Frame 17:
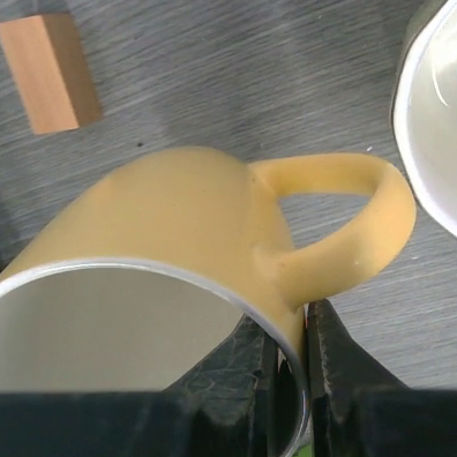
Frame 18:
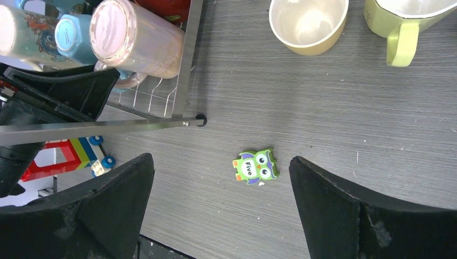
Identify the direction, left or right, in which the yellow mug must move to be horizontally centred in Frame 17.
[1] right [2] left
1

